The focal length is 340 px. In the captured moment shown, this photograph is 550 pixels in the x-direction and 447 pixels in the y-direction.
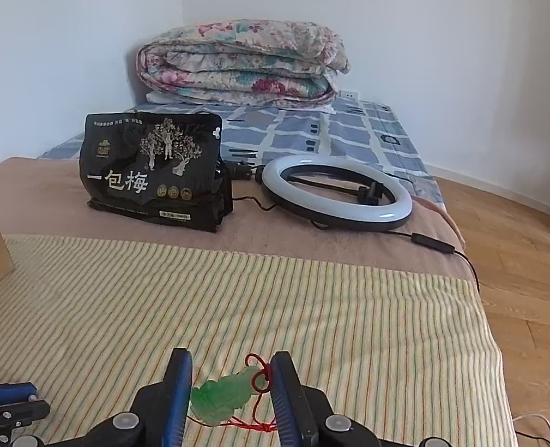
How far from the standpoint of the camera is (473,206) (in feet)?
4.55

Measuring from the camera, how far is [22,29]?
1.898 ft

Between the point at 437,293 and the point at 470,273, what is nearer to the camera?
the point at 437,293

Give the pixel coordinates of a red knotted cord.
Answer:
(263, 427)

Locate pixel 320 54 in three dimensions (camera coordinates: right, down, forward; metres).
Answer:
(0.163, -0.548, 0.987)

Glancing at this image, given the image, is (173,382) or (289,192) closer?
(173,382)

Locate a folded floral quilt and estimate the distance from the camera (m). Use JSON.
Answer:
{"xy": [240, 64], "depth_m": 1.076}

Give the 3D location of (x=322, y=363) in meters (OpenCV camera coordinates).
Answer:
(0.045, 0.121, 0.278)

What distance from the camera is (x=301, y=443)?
0.212 ft

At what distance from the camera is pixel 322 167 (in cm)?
63.5

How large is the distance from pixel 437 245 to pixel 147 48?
1114 millimetres

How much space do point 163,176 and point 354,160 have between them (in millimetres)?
476

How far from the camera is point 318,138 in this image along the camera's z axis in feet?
2.88

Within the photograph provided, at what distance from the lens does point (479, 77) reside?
4.262ft

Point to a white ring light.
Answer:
[335,192]

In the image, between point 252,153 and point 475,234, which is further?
point 475,234

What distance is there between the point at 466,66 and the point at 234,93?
3.671 feet

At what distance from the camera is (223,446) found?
0.673 feet

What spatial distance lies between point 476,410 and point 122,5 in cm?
141.4

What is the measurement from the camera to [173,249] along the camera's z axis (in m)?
0.39
